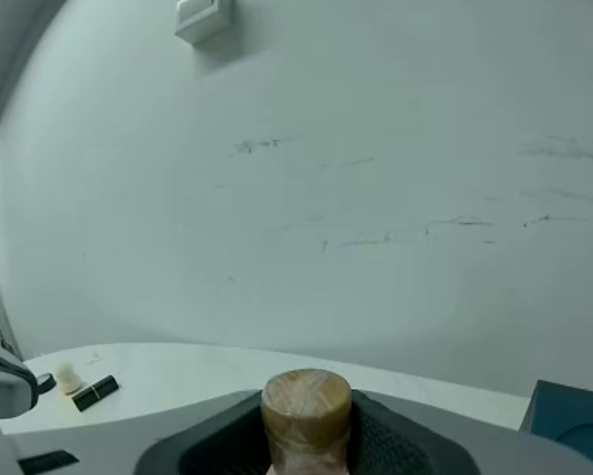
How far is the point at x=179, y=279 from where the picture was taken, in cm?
39.4 centimetres

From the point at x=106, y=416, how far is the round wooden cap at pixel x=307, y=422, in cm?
34.4 centimetres

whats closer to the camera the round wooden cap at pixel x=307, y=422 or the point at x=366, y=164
the round wooden cap at pixel x=307, y=422

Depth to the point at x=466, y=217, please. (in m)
0.244 metres

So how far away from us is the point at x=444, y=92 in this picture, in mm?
242 millimetres

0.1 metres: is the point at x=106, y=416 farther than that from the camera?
yep

